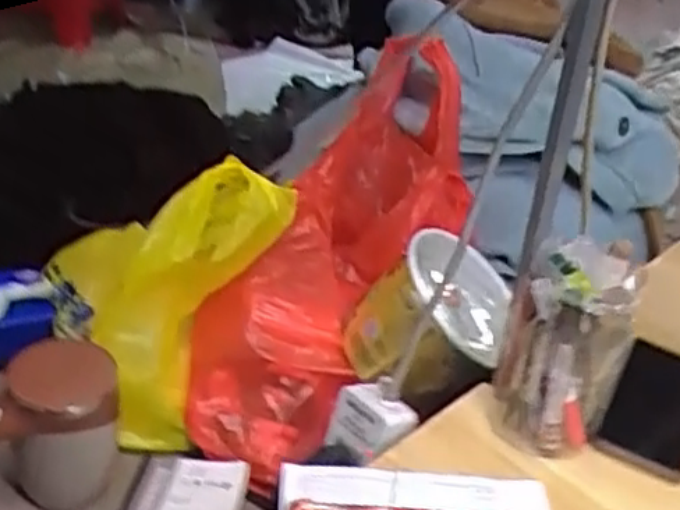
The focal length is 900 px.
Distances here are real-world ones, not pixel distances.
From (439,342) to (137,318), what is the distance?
28.6cm

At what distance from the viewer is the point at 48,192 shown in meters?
1.641

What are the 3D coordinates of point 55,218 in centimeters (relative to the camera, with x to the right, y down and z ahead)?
(-50.5, -6.5, 160.6)

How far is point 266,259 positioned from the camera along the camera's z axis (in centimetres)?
87.9

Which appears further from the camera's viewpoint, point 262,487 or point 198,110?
point 198,110

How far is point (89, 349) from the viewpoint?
0.795 metres

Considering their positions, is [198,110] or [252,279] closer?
[252,279]

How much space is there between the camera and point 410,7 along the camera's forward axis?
121.4 centimetres

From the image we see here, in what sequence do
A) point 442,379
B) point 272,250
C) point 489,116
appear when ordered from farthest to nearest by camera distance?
1. point 489,116
2. point 272,250
3. point 442,379

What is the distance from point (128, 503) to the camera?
2.648 ft

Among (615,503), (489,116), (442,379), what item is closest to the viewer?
(615,503)

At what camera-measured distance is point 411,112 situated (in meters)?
1.038

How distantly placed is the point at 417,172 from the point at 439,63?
127 millimetres

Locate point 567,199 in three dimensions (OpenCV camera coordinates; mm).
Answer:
(252, -61, 989)

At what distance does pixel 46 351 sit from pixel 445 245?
0.373 meters

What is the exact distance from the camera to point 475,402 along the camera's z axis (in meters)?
0.725

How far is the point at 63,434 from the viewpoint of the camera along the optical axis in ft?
2.460

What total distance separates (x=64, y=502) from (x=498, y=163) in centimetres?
57.2

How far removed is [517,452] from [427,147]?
0.460m

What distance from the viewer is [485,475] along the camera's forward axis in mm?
658

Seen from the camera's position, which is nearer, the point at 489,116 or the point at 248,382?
the point at 248,382

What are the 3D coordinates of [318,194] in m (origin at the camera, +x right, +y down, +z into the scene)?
(-0.022, -0.063, 0.931)

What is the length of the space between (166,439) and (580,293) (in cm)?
42.9
